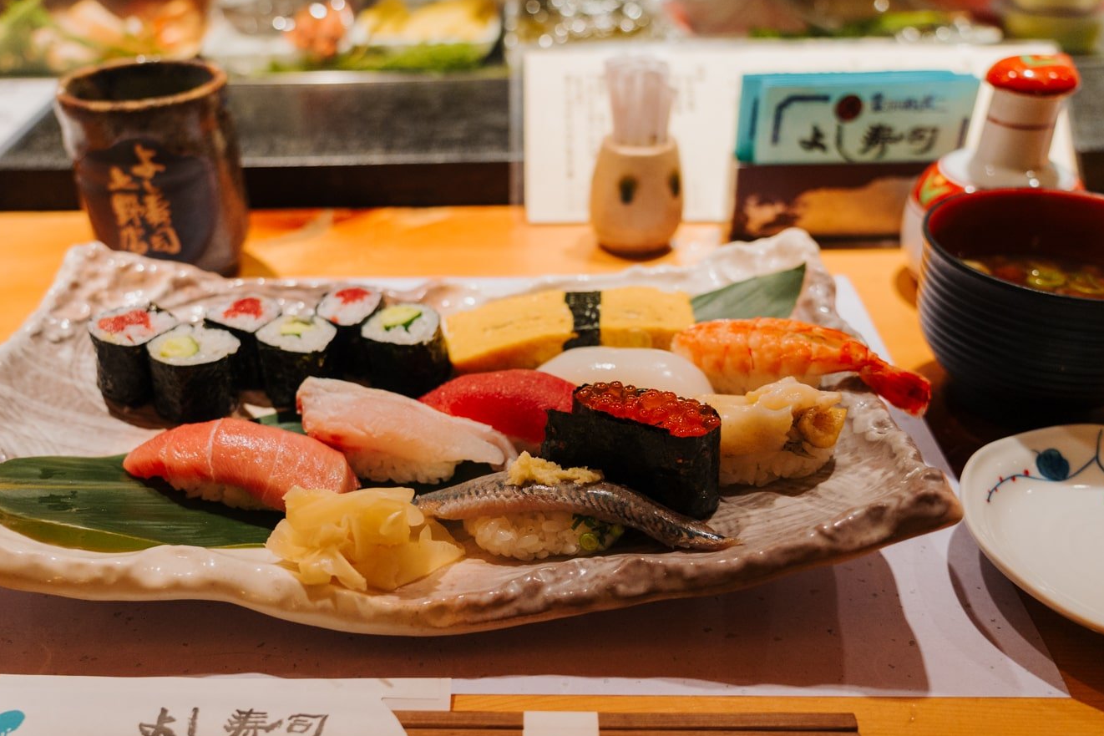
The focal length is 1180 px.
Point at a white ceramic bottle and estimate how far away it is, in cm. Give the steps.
Location: (1001, 142)
Endpoints: (903, 250), (1074, 64)
Apparent size = sqrt((1074 - 903)**2 + (250 - 64)**2) = 253 px
True size ~ 10.0 cm
Depth = focal length * true size / apparent size = 1180 * 10.0 / 253 = 46.6 cm
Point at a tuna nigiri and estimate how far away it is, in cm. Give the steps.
Location: (239, 461)
Endpoints: (126, 456), (351, 469)
Apparent size = sqrt((351 - 126)**2 + (469 - 456)**2) = 225 px
True size ~ 7.1 cm
Depth = focal length * true size / apparent size = 1180 * 7.1 / 225 = 37.2 cm
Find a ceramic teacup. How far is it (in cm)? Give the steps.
Location: (156, 159)
Endpoints: (103, 66), (224, 274)
Apparent size = sqrt((224 - 103)**2 + (274 - 66)**2) = 241 px
True size ~ 10.3 cm
Depth = focal length * true size / apparent size = 1180 * 10.3 / 241 = 50.4 cm
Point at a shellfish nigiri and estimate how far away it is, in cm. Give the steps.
Location: (793, 357)
Endpoints: (673, 340), (929, 383)
Apparent size = sqrt((929 - 673)**2 + (383 - 340)**2) = 260 px
True size ~ 8.7 cm
Depth = focal length * true size / apparent size = 1180 * 8.7 / 260 = 39.5 cm
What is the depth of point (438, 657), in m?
0.34
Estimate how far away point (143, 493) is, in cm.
37.3
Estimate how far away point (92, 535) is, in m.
0.34
